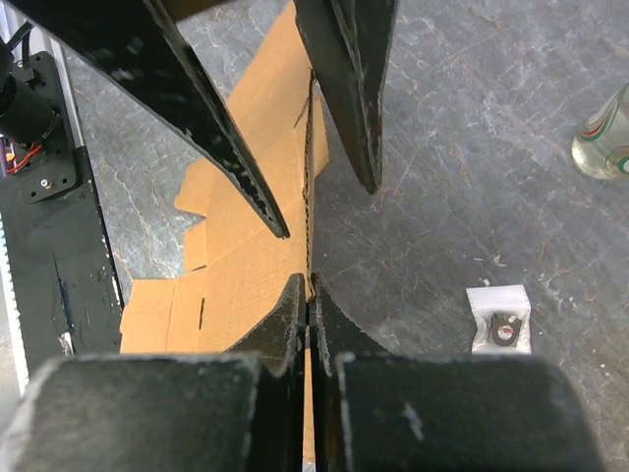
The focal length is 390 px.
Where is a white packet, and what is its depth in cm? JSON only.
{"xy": [498, 307], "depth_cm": 34.7}
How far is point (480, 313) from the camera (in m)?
0.348
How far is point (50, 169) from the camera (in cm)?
44.4
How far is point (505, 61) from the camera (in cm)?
40.8
